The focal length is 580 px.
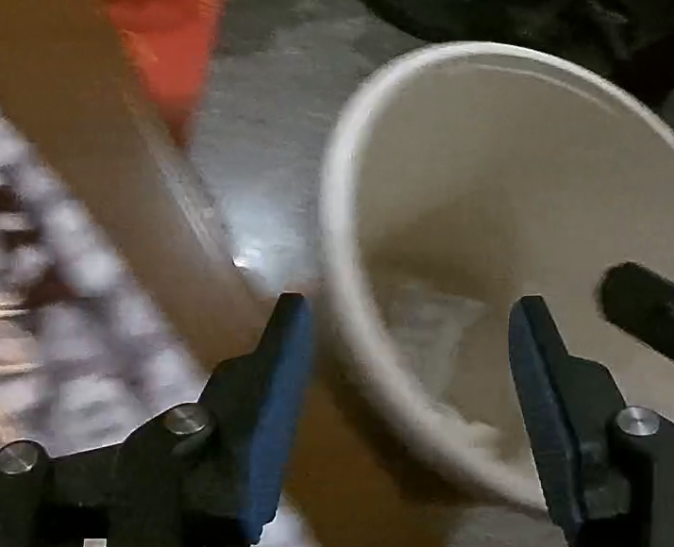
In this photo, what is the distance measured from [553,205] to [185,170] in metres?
0.282

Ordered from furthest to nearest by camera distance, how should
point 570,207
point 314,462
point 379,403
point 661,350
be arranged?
point 570,207 → point 379,403 → point 314,462 → point 661,350

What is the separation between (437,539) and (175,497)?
0.139m

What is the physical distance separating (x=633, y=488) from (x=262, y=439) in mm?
55

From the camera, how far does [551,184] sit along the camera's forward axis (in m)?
0.391

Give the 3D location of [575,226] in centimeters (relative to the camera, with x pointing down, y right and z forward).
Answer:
(-3.1, 17.4, 40.1)

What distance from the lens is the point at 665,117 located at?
853 mm

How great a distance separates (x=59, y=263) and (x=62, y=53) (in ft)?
0.369

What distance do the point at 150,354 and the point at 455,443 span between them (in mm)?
108

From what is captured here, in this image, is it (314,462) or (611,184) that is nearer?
(314,462)

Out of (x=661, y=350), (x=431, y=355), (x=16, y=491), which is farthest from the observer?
(x=431, y=355)

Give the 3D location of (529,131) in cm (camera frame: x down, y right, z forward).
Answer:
(-9.2, 12.6, 36.0)

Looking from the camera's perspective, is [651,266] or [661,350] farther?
[651,266]

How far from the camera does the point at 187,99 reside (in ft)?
2.204

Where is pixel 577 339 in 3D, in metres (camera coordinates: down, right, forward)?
(0.056, 0.186, 0.430)

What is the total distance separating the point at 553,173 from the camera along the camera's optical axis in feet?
1.256

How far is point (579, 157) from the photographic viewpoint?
363 mm

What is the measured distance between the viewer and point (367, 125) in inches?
10.19

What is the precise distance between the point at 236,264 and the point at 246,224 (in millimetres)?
551

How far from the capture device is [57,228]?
0.580 ft

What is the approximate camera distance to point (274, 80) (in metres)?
0.866

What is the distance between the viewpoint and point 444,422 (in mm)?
205

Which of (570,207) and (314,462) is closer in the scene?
(314,462)
